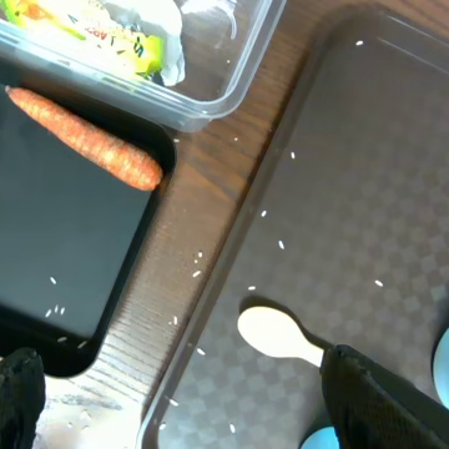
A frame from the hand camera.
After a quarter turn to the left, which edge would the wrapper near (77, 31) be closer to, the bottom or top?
bottom
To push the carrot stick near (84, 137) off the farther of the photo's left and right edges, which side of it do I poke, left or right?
left
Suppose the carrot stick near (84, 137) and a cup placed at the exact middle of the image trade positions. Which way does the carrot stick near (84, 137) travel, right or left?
right
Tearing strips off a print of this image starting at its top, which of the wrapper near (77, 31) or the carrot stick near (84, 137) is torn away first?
the wrapper
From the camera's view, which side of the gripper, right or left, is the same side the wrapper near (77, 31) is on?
left
